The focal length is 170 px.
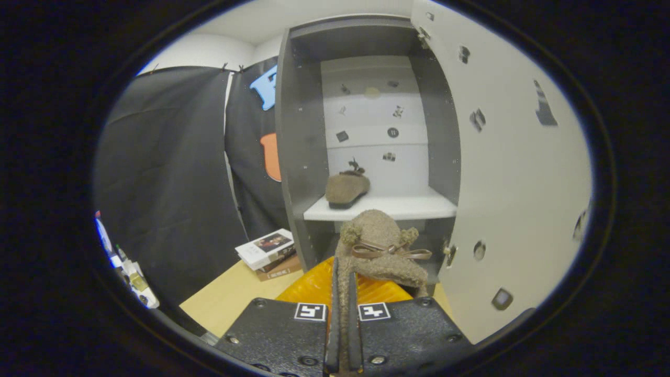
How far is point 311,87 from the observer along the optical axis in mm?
424

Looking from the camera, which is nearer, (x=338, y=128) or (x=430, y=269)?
(x=430, y=269)

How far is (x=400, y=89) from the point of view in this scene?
471 millimetres

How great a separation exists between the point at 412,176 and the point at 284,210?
725 mm

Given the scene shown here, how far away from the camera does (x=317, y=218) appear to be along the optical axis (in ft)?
1.292

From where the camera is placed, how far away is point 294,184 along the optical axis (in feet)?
1.202

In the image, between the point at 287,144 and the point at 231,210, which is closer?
the point at 287,144

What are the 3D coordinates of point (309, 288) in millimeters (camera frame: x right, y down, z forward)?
(-20, 68, 94)

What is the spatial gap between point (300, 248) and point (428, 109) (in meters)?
0.590

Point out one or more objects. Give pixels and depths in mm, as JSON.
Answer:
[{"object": "wooden table", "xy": [230, 301], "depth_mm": 390}]

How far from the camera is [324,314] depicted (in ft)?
0.199

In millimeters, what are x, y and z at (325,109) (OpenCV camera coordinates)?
(-51, -357, 546)

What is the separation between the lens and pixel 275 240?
671 millimetres

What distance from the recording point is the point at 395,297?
0.080 m

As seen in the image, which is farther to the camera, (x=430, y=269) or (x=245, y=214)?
(x=245, y=214)

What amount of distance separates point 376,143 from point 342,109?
0.190m

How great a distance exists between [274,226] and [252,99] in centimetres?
96.1

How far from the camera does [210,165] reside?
80.2 centimetres
